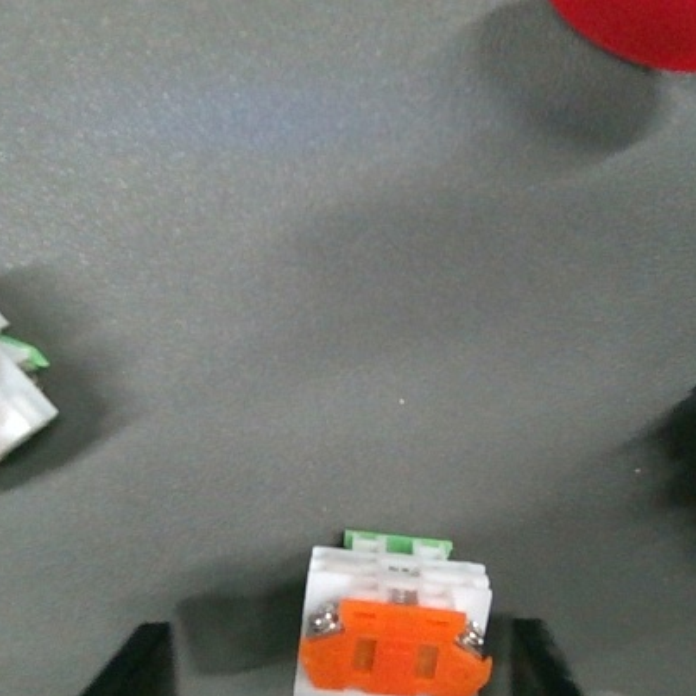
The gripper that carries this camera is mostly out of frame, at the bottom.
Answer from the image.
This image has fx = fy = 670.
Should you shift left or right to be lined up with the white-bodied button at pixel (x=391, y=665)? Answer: right
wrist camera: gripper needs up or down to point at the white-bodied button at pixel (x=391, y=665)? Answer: up
